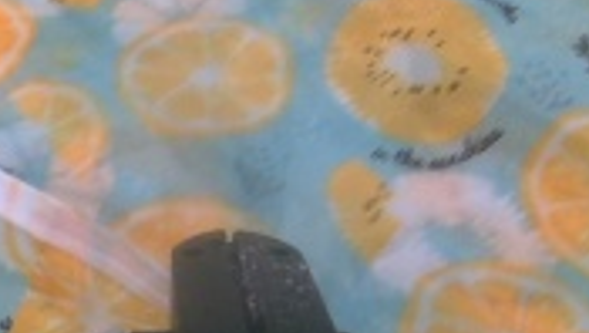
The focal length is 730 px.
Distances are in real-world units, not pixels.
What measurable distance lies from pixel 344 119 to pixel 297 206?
0.032 metres

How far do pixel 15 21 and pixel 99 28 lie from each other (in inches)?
1.00

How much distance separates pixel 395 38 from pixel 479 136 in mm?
38

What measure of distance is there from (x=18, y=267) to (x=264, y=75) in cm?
8.9

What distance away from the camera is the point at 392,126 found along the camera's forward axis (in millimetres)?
207

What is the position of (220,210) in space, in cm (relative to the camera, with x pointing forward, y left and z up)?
(18.5, 1.9, -1.1)

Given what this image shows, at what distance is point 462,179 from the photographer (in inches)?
7.82

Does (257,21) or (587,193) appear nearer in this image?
(587,193)

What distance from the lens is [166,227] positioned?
180 millimetres

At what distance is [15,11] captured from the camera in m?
0.217

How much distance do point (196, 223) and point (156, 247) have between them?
0.012 m

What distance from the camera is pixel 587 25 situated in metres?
0.227

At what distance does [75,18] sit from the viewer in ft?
0.721

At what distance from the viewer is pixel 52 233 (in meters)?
0.173

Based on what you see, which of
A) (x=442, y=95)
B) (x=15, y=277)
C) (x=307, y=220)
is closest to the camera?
(x=15, y=277)

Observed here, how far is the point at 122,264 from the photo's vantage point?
171mm

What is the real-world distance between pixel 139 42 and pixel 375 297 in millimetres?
103

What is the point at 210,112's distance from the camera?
0.203 m

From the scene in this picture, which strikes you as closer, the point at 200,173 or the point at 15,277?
the point at 15,277

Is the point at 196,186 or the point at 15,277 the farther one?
the point at 196,186

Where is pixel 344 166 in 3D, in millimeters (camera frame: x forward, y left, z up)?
(197, -12, 0)

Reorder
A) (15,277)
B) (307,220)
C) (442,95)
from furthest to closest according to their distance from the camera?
(442,95)
(307,220)
(15,277)

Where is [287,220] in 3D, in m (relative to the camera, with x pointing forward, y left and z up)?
(0.185, 0.002, -0.014)
